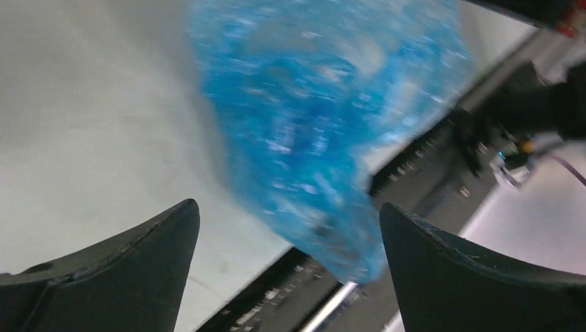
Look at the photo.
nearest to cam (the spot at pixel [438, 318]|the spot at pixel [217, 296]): The spot at pixel [438, 318].
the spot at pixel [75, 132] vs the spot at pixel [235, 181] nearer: The spot at pixel [75, 132].
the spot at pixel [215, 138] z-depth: 235 mm.
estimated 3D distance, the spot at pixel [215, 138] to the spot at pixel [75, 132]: 87 mm.
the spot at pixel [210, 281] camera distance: 231 mm.
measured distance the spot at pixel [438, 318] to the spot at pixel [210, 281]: 179 mm.
